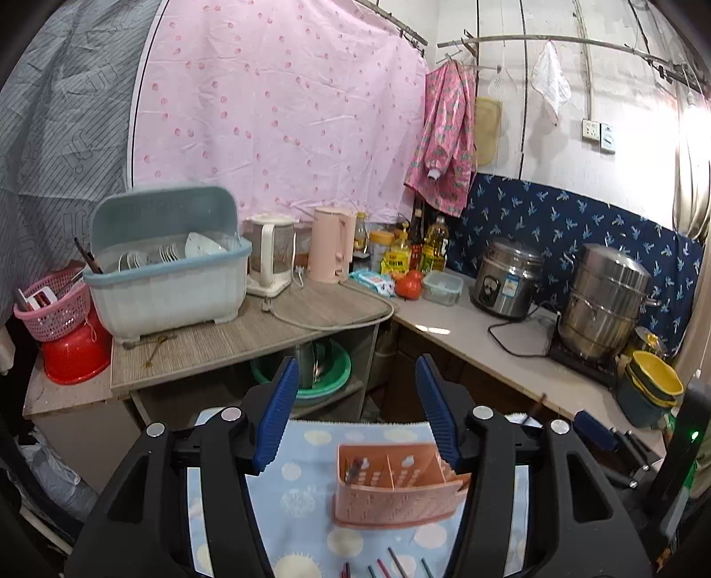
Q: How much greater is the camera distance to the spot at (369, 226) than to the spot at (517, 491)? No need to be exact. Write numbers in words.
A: Thirty-six inches.
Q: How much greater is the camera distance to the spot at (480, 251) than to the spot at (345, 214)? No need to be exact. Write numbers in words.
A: Fifteen inches.
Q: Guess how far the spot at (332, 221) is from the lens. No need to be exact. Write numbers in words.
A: Thirty-four inches.
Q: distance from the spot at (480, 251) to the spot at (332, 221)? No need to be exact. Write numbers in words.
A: Thirty inches.
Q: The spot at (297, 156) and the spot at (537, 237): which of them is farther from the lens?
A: The spot at (537, 237).
